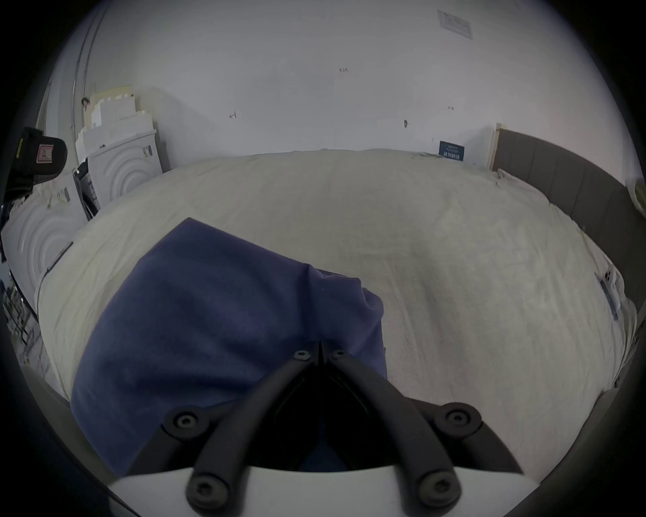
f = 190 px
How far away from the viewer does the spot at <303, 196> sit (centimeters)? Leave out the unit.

32.0

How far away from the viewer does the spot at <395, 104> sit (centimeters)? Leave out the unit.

75.1

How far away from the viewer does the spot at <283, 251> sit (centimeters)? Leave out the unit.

20.5

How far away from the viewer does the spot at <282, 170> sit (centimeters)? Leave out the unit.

47.8

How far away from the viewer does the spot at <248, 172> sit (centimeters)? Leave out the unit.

49.8

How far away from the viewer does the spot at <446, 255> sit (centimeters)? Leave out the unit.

19.8

